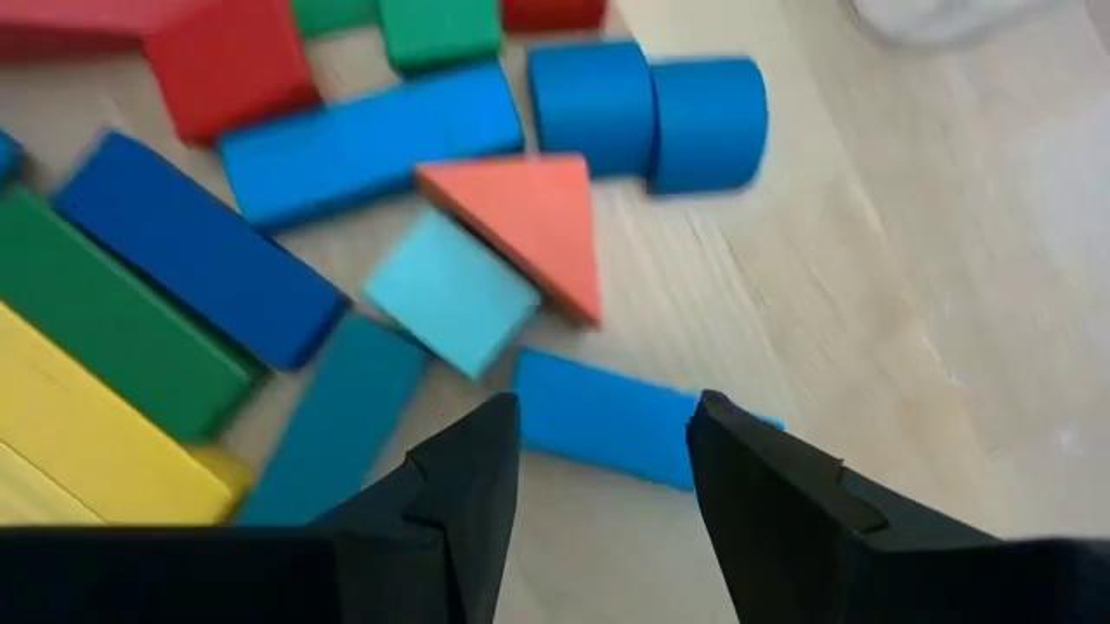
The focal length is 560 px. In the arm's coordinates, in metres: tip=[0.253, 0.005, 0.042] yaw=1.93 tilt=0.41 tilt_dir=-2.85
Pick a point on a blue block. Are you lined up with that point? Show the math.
Blue block: at (606, 418)
Where the gripper would land: (594, 393)
Gap right in the picture ≈ 0.003 m
Gap up in the picture ≈ -0.006 m
Picture right, in the arm's axes = (cos(yaw), sin(yaw)) = (cos(1.93), sin(1.93)) = (-0.352, 0.936)
Picture up, in the arm's axes = (-sin(yaw), cos(yaw)) = (-0.936, -0.352)
Move = gap right * picture right + gap up * picture up = 0.003 * (-0.352, 0.936) + (-0.006) * (-0.936, -0.352) = (0.005, 0.005) m
Target = tip + move = (0.253, 0.005) + (0.005, 0.005) = (0.258, 0.010) m
Length of the move = sqrt(0.005^2 + 0.005^2) = 0.007 m
Lined up (within 0.02 m)? 0.007 < 0.02, so yes
